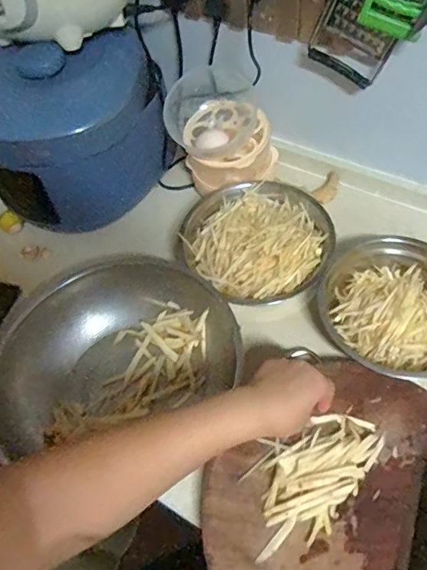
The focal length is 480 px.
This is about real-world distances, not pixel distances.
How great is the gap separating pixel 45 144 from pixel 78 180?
8.9 cm

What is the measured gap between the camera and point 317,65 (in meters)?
0.69

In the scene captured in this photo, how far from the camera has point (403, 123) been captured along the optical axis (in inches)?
29.23

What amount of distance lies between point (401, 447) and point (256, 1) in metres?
0.60

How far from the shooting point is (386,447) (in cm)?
56.0

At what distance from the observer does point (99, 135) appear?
70.5cm

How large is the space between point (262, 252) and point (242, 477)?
28.3cm

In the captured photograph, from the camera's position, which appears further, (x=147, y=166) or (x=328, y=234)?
(x=147, y=166)

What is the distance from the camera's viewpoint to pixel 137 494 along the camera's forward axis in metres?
0.43

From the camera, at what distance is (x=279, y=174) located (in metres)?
0.83

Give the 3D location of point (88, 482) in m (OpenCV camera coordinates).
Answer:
(-0.098, 0.153, 0.409)

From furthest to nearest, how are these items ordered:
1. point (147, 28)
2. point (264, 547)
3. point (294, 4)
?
1. point (147, 28)
2. point (294, 4)
3. point (264, 547)

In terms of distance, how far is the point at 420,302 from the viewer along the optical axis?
625mm

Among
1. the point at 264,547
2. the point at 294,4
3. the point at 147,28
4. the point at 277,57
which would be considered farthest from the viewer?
the point at 147,28

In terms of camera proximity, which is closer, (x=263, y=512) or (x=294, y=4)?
(x=263, y=512)

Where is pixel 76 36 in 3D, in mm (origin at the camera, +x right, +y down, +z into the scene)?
(-199, -363, 675)

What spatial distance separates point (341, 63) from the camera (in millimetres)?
662

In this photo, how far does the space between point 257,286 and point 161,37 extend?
1.552 feet

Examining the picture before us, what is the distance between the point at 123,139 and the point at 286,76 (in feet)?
0.91

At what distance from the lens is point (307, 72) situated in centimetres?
71.8

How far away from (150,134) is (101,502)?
0.54 m

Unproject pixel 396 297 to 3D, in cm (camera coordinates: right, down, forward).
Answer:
(24.3, 1.5, 62.5)
